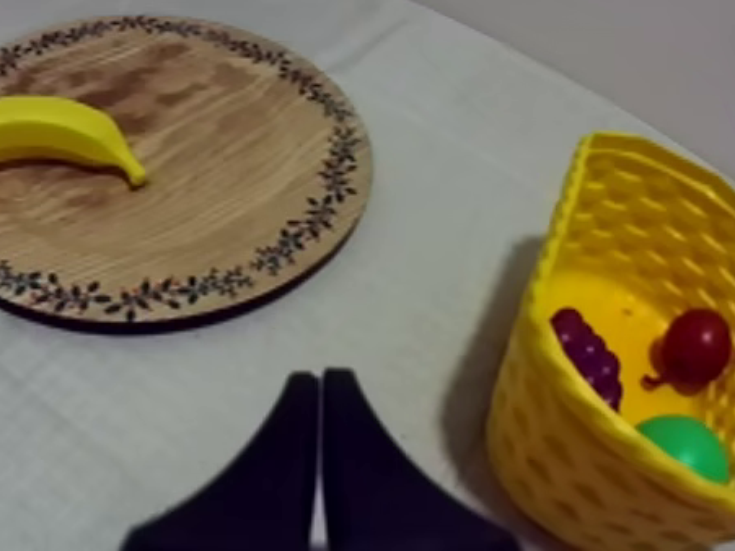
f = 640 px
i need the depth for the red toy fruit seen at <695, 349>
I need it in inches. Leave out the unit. 13.2
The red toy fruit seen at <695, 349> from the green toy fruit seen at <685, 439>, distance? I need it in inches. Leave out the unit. 3.9
